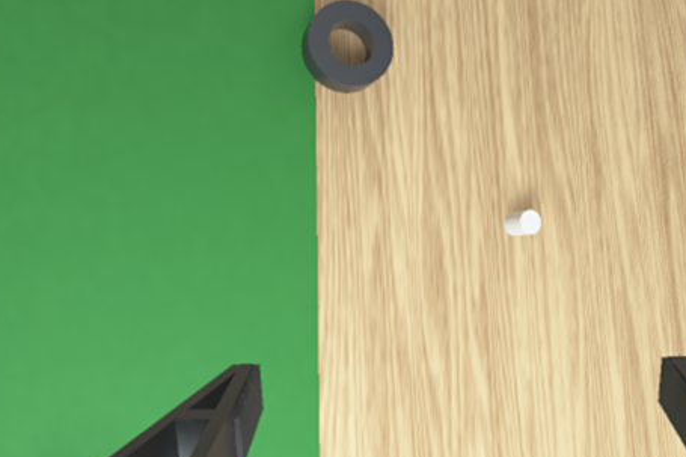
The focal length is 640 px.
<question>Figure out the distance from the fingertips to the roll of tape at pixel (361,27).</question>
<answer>32.9 cm</answer>
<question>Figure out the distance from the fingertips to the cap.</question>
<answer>31.7 cm</answer>
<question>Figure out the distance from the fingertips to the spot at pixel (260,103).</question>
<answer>30.5 cm</answer>
